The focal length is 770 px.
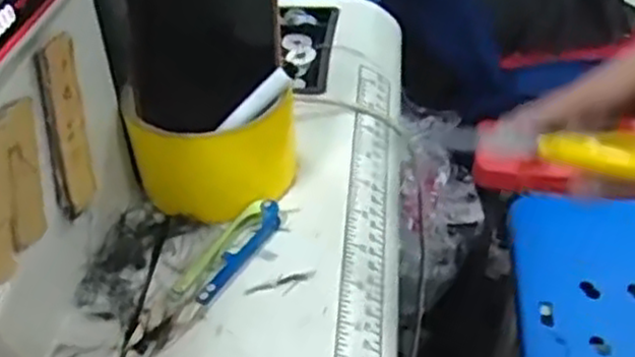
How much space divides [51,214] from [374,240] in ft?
0.537

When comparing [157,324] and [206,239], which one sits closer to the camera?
[157,324]

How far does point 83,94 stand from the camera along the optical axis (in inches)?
13.61

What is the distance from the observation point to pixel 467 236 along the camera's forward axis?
0.957 m

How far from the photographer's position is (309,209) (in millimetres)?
405

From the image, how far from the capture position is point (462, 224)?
951mm

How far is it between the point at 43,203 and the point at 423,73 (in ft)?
2.095

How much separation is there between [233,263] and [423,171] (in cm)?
57.1

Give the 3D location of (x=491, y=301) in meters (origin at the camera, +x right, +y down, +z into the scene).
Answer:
(0.305, 0.216, 1.342)

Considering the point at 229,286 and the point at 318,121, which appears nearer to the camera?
the point at 229,286

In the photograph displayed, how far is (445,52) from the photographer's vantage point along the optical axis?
900 millimetres

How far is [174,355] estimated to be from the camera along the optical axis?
33.6 cm

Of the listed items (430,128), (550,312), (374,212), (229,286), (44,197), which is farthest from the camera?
(430,128)

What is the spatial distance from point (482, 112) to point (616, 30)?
0.754 ft

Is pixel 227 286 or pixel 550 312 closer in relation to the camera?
pixel 227 286

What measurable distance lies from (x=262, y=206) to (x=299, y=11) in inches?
8.60

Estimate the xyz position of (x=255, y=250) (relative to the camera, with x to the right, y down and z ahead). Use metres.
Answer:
(-0.031, 0.036, 0.381)

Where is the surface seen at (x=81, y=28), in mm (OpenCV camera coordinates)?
(-105, -67, 344)

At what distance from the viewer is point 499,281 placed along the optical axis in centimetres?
132.8

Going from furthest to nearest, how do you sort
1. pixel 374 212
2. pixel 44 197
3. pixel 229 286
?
pixel 374 212
pixel 229 286
pixel 44 197

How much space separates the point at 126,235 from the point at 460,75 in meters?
0.604

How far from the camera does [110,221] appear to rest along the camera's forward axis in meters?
0.384

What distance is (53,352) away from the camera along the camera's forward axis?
1.116 ft
